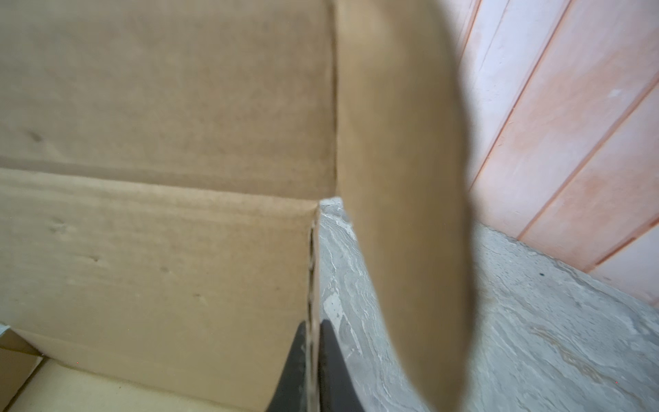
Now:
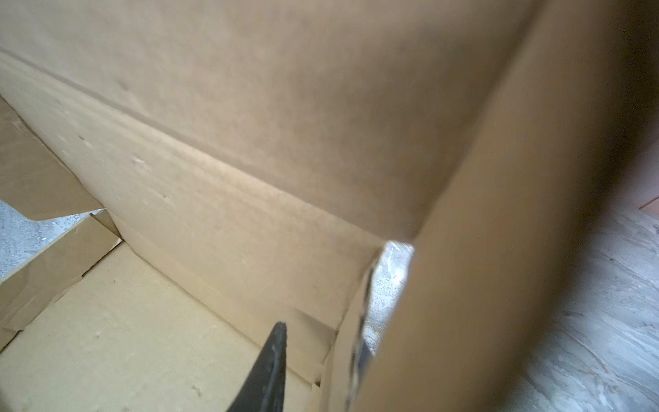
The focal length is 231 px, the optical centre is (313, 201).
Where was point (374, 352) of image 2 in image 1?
moved
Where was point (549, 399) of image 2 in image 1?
out of view
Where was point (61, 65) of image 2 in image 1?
out of view
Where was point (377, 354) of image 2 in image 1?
moved
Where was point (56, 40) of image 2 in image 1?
out of view
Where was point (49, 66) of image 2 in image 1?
out of view
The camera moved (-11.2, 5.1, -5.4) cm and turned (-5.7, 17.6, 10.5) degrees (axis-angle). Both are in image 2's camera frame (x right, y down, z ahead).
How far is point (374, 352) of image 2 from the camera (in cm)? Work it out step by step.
Match in image 1: it moved, so can't triangulate
Depth ≈ 6.4 cm
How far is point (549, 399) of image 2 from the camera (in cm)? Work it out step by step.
Match in image 1: out of view, so can't triangulate
Depth ≈ 21.0 cm
